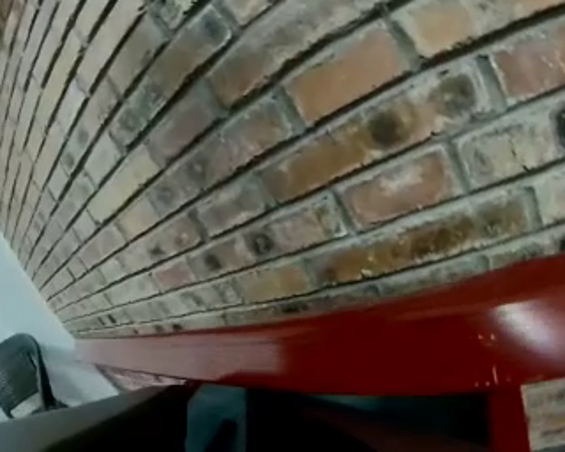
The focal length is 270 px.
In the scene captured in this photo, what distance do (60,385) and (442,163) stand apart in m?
1.460

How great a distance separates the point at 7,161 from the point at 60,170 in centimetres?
34.7

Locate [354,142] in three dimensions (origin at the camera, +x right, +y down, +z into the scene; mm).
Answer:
(70, -81, 262)

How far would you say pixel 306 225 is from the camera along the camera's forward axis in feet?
1.027

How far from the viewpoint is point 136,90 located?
30.9cm

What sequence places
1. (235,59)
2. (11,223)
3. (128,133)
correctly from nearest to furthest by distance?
(235,59)
(128,133)
(11,223)

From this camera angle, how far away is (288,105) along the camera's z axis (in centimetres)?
26.7

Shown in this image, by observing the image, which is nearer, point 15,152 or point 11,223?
point 15,152

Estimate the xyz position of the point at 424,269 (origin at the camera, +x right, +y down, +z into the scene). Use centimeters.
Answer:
(15.6, 4.3, 28.5)

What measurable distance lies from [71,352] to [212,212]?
3.809 ft

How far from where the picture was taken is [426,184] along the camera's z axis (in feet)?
0.836

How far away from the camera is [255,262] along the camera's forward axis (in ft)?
1.175

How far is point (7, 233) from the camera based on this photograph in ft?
2.431

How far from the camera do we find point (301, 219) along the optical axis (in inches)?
12.30

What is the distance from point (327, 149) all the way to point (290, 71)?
84 millimetres

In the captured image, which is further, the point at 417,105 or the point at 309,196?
the point at 309,196

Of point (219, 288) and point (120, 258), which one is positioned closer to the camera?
point (219, 288)

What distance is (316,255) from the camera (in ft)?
1.059

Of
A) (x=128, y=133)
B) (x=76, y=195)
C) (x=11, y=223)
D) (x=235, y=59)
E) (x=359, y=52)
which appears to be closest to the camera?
(x=359, y=52)

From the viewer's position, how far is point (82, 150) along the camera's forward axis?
0.388 meters

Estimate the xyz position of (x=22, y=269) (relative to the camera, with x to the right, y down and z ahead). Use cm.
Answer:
(-113.8, 16.7, 81.2)

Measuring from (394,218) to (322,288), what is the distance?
125 mm

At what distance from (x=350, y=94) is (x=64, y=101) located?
466 mm
